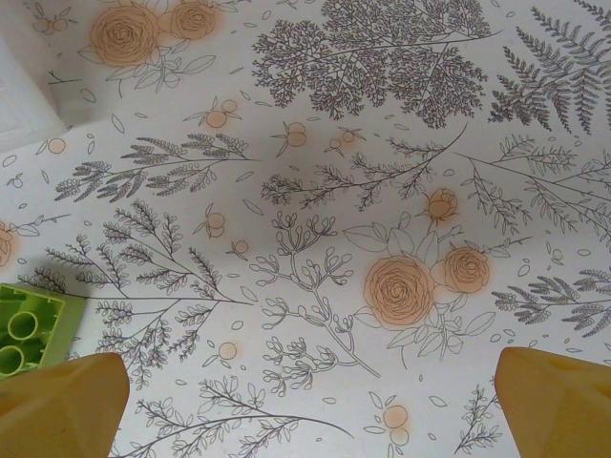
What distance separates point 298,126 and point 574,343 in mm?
199

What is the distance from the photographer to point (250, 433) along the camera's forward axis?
0.187 m

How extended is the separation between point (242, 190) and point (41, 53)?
0.419ft

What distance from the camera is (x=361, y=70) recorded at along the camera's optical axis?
22.8 centimetres

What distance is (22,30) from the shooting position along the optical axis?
0.174 m

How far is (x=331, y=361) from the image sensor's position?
0.197 meters

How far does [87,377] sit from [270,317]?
0.406 ft

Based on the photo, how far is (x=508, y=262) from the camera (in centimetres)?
21.3

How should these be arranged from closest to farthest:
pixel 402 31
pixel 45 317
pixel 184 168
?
pixel 45 317 → pixel 184 168 → pixel 402 31

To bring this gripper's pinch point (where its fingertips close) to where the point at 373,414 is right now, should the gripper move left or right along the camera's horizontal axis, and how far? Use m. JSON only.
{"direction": "right", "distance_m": 0.033}

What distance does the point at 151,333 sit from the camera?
0.193 meters

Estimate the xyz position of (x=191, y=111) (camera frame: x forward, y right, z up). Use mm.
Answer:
(216, -68, 68)

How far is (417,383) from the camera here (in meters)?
0.197

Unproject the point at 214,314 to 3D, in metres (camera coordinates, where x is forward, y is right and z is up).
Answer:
(0.197, -0.050, -0.045)

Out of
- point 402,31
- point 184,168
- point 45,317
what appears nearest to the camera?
point 45,317

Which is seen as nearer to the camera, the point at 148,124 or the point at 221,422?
the point at 221,422

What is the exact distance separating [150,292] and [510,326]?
0.198m

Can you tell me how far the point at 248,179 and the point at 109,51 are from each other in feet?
0.378

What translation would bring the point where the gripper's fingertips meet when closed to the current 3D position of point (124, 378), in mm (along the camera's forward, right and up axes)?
(0, -48, -2)

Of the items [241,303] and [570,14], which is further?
[570,14]

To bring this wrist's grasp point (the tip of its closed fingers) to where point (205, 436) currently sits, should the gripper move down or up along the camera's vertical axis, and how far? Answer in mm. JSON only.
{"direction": "down", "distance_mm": 69}

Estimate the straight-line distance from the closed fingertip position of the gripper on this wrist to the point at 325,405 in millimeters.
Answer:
114

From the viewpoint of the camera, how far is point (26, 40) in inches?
6.90

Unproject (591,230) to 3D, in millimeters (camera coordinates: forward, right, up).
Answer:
(220, 169, -1)

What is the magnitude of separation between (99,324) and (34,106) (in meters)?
0.110

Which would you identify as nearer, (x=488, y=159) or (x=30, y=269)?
(x=30, y=269)

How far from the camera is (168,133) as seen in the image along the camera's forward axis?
0.213 meters
